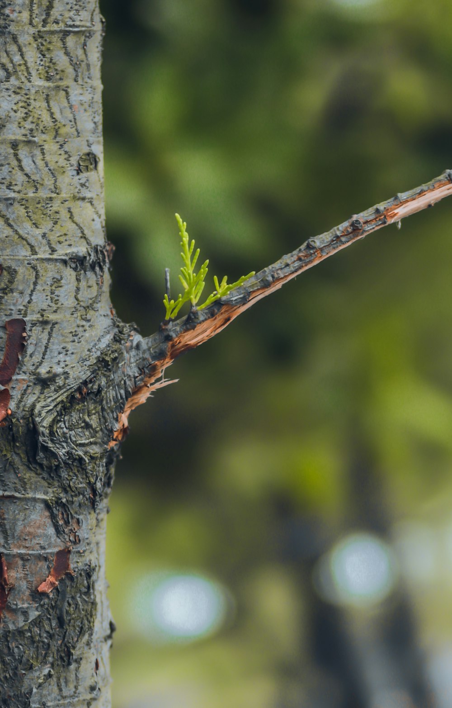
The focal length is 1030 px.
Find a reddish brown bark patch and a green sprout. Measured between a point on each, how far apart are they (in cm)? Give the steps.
Reddish brown bark patch: pixel (56, 571), depth ≈ 41.8 cm
Green sprout: pixel (195, 279), depth ≈ 43.5 cm
Gap across the image ≈ 13.2 cm
Depth gap = 43.5 - 41.8 = 1.7 cm
Straight-line distance = sqrt(gap across the image^2 + depth gap^2) = sqrt(13.2^2 + 1.7^2) = 13.3 cm
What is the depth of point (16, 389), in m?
0.414
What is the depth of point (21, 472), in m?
0.412
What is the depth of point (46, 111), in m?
0.418
